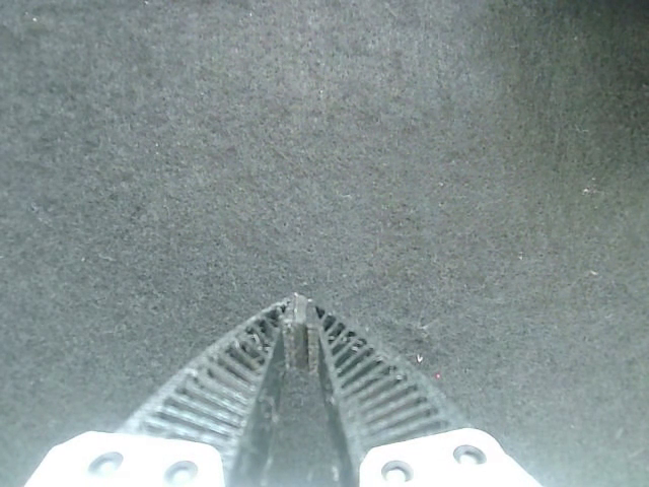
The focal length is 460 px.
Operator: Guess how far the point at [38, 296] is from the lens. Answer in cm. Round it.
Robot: Depth: 15 centimetres.
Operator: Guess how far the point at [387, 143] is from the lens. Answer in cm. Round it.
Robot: Depth: 15 centimetres.
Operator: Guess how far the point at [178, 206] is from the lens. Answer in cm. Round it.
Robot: Depth: 15 centimetres.
